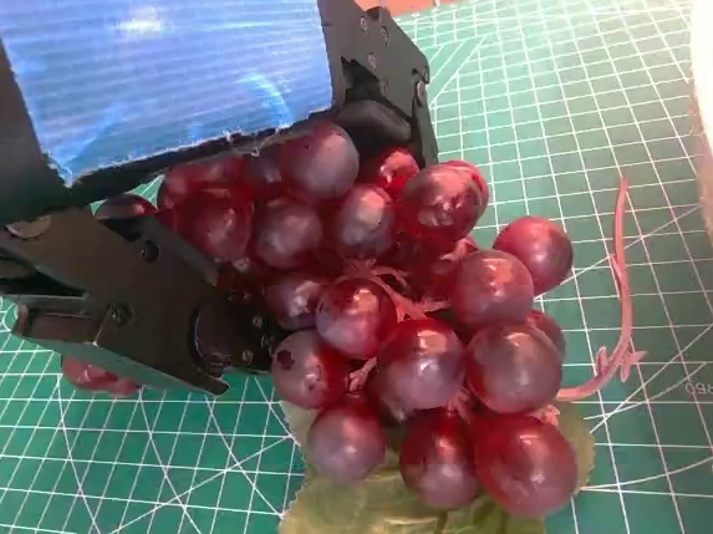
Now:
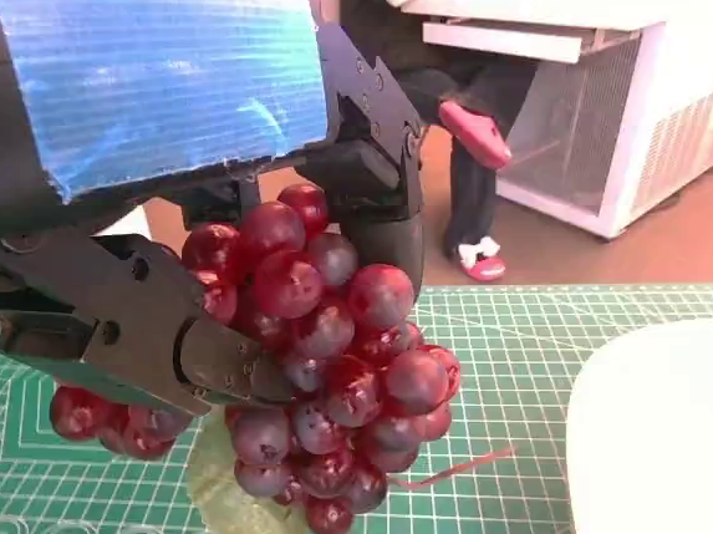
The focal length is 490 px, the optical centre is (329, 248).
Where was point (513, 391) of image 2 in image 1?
[610, 75]
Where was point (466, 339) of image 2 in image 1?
[541, 34]
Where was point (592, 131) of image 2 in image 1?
out of view
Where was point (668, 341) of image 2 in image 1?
out of view
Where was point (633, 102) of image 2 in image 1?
out of view
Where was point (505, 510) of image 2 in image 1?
[597, 204]
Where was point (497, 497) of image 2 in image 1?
[585, 191]
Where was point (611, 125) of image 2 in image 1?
out of view
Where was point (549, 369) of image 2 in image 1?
[667, 39]
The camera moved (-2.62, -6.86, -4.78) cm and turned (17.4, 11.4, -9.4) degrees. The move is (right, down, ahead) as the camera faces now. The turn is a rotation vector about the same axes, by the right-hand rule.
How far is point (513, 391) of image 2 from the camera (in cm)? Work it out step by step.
Same point in image 1: (610, 75)
Lens distortion: small
Without the rotation = (610, 75) rotated by (-17.4, -11.4, 9.4) degrees = (493, 272)
Parallax in y = 272 - 391 = -119 px
Pixels from centre = 272 - 248 = 24 px
Depth = (focal length * move down - pixels from centre * move ahead) / parallax = (490 * (-6.86) - 24 * (-4.78)) / (-119) = (-3361.4 - (-114.72)) / (-119) = -3246.68 / (-119) = 27.3 cm
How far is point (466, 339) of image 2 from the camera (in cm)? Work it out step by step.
Same point in image 1: (541, 34)
Lens distortion: small
Without the rotation = (541, 34) rotated by (-17.4, -11.4, 9.4) degrees = (439, 227)
Parallax in y = 227 - 339 = -112 px
Pixels from centre = 227 - 248 = -21 px
Depth = (focal length * move down - pixels from centre * move ahead) / parallax = (490 * (-6.86) - (-21) * (-4.78)) / (-112) = (-3361.4 - 100.38) / (-112) = -3461.78 / (-112) = 30.9 cm
